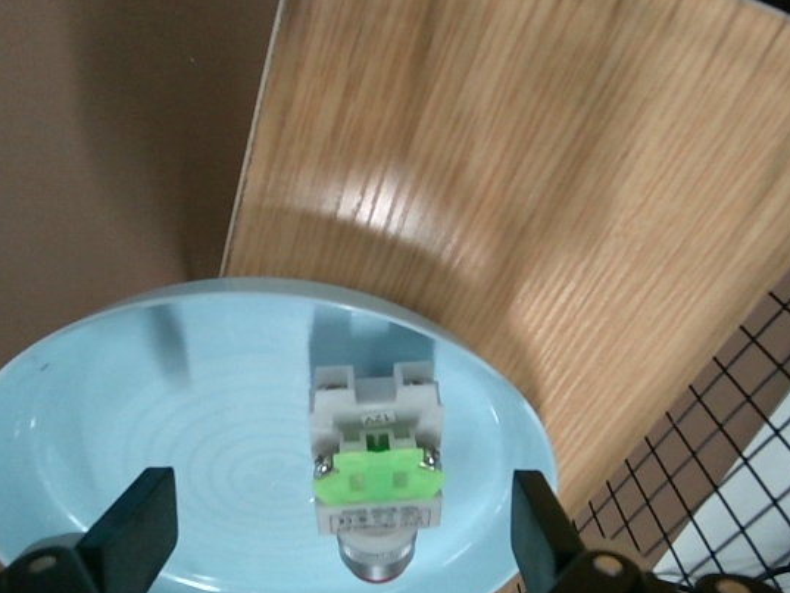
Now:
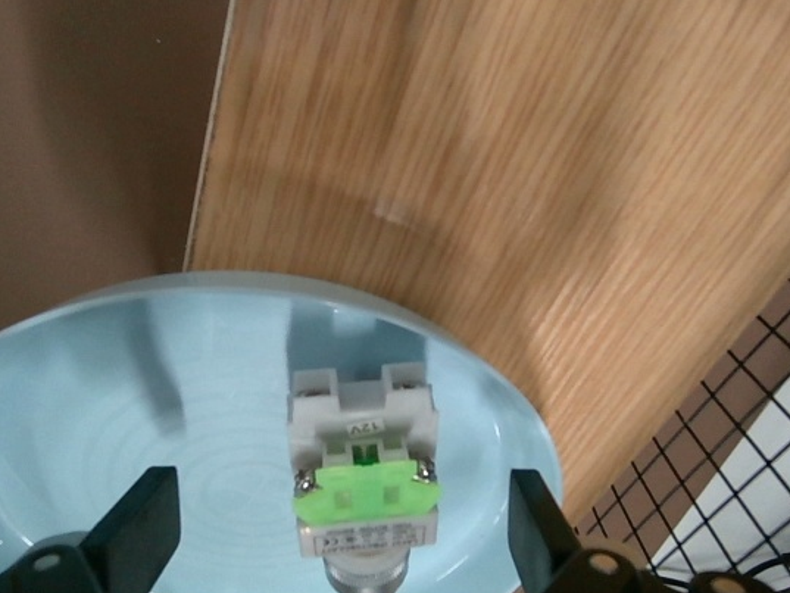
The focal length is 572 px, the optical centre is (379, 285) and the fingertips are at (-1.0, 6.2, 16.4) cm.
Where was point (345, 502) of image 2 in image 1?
[359, 485]
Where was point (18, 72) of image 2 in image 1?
[64, 89]
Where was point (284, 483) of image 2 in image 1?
[304, 469]
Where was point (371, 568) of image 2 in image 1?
[381, 547]
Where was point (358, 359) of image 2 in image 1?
[373, 358]
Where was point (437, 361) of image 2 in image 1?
[444, 361]
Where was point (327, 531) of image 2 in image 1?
[342, 511]
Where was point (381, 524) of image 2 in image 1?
[391, 506]
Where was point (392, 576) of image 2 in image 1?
[400, 555]
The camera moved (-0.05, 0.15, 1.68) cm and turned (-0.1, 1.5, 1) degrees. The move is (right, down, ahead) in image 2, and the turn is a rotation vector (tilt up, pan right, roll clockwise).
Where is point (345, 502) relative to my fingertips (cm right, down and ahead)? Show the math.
Same point in image 1: (359, 485)
Lens distortion: small
Corrected for the turn = (359, 485) rotated by (0.1, -1.5, -1) degrees = (347, 485)
Disparity in y = 485 - 502 = -17 px
Pixels from centre = 485 - 285 = 200 px
Depth = (focal length × move down - pixels from centre × move ahead) / disparity = (572 × 0.15 - 200 × 1.68) / (-17) = (85.8 - 336) / (-17) = -250.2 / (-17) = 14.7 cm
Right of the camera = (x - centre x) × depth / focal length = (345 - 379) × 14.7 / 572 = -0.9 cm
Down from the camera = (y - centre y) × depth / focal length = (502 - 285) × 14.7 / 572 = 5.6 cm
Offset = (right, down, depth) - fingertips = (-0.9, 5.6, 14.7) - (-1.0, 6.2, 16.4) = (0.1, -0.6, -1.7) cm
Between the fingers? yes
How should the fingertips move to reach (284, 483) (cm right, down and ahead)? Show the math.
Same point in image 1: (304, 469)
Lens distortion: small
Corrected for the turn = (304, 469) rotated by (0.1, -1.5, -1) degrees = (292, 470)
Disparity in y = 470 - 483 = -13 px
Pixels from centre = 470 - 285 = 185 px
Depth = (focal length × move down - pixels from centre × move ahead) / disparity = (572 × 0.15 - 185 × 1.68) / (-13) = (85.8 - 310.8) / (-13) = -225 / (-13) = 17.3 cm
Right of the camera = (x - centre x) × depth / focal length = (284 - 379) × 17.3 / 572 = -2.9 cm
Down from the camera = (y - centre y) × depth / focal length = (483 - 285) × 17.3 / 572 = 6.0 cm
Offset = (right, down, depth) - fingertips = (-2.9, 6.0, 17.3) - (-1.0, 6.2, 16.4) = (-1.9, -0.2, 0.9) cm
Between the fingers? maybe
